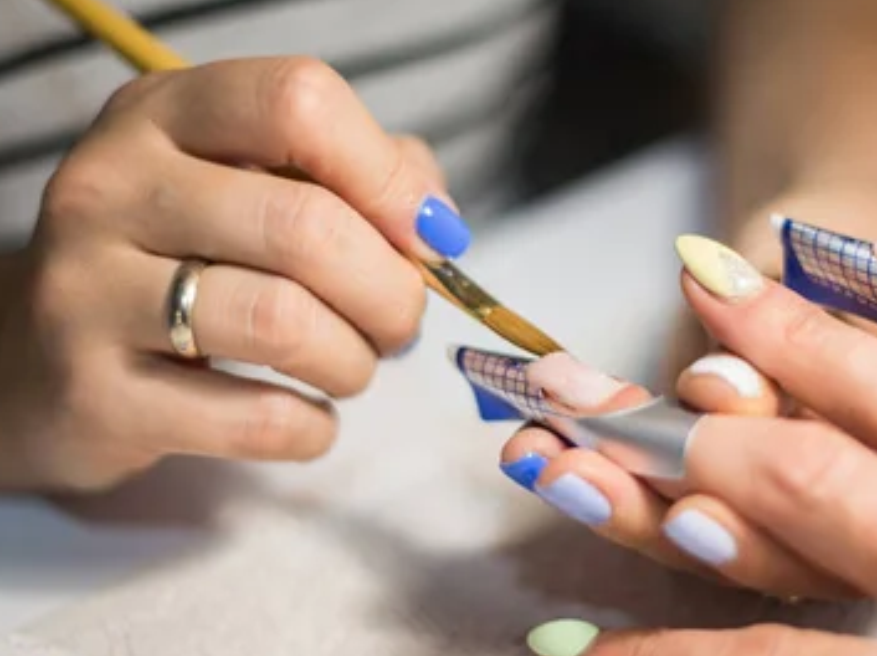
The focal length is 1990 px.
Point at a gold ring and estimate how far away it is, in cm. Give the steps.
Location: (185, 306)
Opposite edges: (182, 356), (187, 259)
Size in the image = √((187 − 182)² + (356 − 259)²) = 97 px
Real size ≈ 1.7 cm
Distance = focal length × real size ÷ size in the image = 1990 × 1.7 ÷ 97 = 34.9 cm
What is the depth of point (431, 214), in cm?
35.5
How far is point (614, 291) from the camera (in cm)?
45.9
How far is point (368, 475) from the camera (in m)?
0.41
